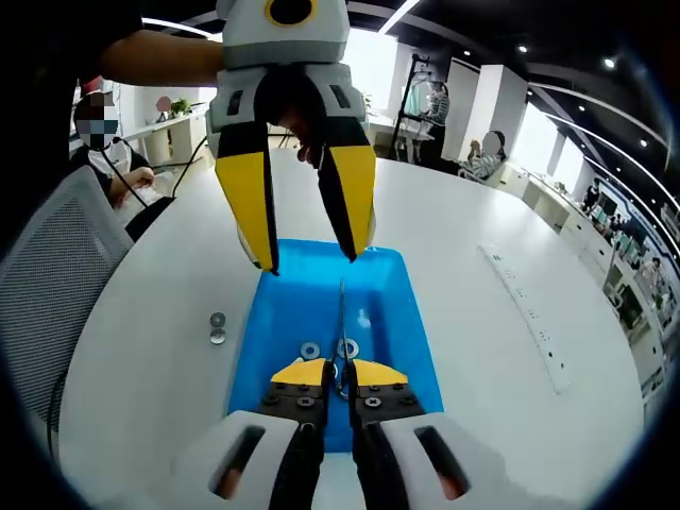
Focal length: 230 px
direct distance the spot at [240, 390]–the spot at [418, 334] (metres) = 0.12
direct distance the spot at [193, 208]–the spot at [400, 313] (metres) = 0.35
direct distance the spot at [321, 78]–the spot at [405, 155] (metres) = 2.33
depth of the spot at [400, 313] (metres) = 0.18
